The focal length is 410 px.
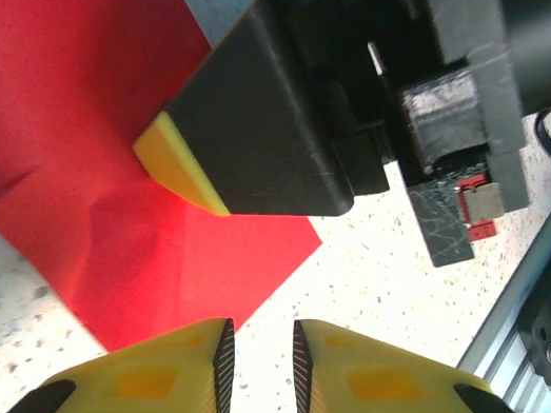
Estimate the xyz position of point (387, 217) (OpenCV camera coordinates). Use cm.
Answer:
(5.7, 0.6, 21.3)

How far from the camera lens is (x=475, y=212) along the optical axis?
0.086 m

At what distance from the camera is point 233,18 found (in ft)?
0.519

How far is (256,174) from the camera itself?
0.109 metres

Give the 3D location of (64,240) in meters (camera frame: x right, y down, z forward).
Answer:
(-0.067, 0.011, 0.128)

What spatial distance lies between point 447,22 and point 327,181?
2.02 inches

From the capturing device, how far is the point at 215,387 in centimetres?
6.7

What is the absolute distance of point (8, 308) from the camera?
0.395 ft

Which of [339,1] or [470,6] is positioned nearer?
[470,6]

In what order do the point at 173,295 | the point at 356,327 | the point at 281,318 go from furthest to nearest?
the point at 356,327
the point at 281,318
the point at 173,295

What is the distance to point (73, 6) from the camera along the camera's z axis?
0.125 m

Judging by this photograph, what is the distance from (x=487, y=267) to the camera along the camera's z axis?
268 millimetres

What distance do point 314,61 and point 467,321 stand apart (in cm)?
21.9

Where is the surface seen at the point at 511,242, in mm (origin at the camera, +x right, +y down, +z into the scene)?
(160, 24, 284)

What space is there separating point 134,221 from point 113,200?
0.034 feet

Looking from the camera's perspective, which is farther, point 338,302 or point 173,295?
point 338,302

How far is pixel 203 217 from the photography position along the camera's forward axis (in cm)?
15.5

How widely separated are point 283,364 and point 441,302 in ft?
0.368

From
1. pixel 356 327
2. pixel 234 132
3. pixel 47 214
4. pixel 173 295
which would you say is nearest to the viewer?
pixel 234 132

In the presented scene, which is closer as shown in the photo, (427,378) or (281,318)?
(427,378)

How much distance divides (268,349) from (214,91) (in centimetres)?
11.7

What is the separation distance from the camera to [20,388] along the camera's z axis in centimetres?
12.3
